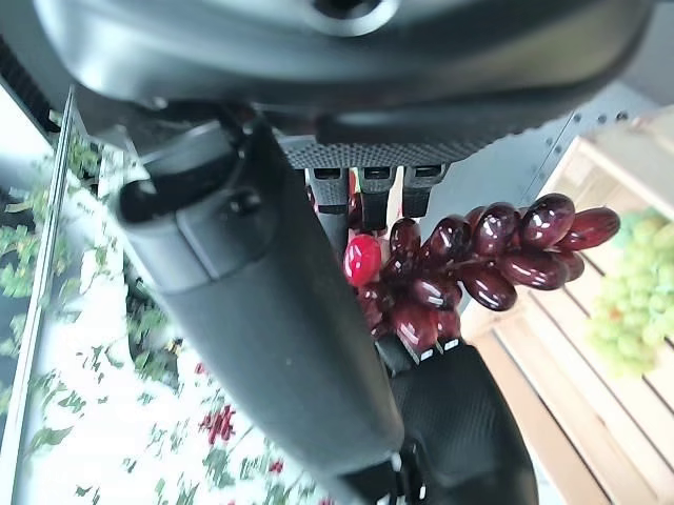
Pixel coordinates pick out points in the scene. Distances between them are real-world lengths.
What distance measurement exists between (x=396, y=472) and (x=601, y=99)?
46.0 cm

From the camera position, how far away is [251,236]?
0.154 ft

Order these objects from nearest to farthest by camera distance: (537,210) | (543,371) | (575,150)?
(537,210)
(575,150)
(543,371)

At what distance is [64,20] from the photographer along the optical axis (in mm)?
38

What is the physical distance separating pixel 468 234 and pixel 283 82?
0.378ft

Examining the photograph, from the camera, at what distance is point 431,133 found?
56 millimetres

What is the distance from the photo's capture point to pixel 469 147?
0.072 metres

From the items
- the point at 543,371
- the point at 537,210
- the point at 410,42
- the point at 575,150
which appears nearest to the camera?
the point at 410,42

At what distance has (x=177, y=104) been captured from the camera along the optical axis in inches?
1.84

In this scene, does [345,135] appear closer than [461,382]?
Yes

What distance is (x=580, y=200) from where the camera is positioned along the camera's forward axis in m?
0.329

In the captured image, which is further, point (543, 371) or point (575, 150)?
point (543, 371)

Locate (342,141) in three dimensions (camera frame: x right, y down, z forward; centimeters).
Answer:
(0.2, -2.3, 6.2)

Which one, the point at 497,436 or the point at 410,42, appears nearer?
the point at 410,42

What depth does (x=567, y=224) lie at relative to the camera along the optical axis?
0.400 feet

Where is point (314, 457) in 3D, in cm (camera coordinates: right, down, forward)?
(-0.4, 4.1, 6.6)

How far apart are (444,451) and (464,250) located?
88mm

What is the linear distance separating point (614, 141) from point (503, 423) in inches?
10.25

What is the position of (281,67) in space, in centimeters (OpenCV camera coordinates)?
(-0.7, -2.5, 4.2)

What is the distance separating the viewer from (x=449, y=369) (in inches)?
6.08

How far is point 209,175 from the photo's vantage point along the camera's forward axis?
47 millimetres

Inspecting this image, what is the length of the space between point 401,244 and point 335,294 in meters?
0.096

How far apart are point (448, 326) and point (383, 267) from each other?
42 mm
